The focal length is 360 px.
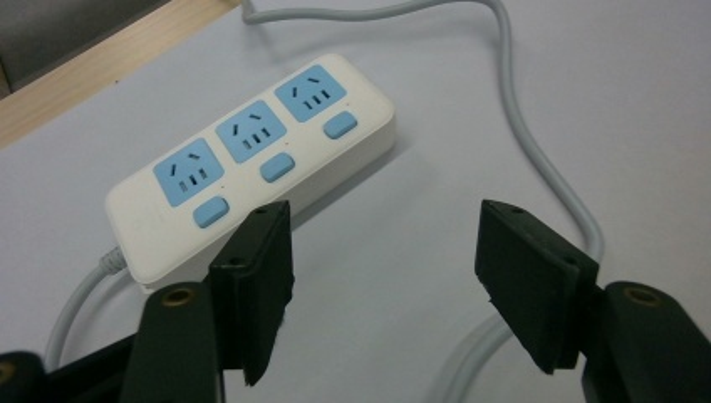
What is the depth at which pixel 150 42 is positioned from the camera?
0.349 meters

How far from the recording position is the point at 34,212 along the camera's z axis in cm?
24.6

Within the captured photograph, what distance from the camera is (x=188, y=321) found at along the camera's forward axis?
6.1 cm

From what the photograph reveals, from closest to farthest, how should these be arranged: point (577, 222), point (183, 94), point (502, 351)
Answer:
point (502, 351)
point (577, 222)
point (183, 94)

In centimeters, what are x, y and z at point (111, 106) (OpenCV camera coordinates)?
(-19.1, -7.4, 28.4)

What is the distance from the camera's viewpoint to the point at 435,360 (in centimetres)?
17.3

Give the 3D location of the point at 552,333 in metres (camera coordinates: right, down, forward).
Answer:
(0.040, 0.027, 0.073)

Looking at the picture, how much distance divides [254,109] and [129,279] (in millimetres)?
125

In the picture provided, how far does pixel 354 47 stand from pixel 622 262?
0.221m

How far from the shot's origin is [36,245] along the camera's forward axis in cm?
23.4

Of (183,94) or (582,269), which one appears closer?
(582,269)

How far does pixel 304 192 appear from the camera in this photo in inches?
7.96

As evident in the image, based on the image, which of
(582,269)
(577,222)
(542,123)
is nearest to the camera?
(582,269)

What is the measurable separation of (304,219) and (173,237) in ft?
0.232

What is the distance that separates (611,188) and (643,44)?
0.395ft

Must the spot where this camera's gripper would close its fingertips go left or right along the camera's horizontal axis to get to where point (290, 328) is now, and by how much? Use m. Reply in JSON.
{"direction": "left", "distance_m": 0.043}

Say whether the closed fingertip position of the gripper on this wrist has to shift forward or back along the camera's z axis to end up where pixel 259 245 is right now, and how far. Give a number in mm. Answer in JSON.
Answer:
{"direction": "back", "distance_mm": 34}

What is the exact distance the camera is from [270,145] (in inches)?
8.09

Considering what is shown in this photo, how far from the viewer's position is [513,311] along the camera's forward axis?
0.086 meters

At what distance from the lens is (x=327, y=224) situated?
0.696 ft

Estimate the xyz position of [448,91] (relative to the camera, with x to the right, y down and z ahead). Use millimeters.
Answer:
(64, -74, 244)

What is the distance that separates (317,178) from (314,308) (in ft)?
0.228

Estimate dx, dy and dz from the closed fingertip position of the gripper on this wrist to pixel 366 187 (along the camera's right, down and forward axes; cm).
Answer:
(-0.3, -1.5, 10.7)

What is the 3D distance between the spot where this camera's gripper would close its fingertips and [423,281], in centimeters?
8.9

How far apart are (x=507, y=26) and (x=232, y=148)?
0.203 meters

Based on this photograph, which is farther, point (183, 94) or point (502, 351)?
point (183, 94)
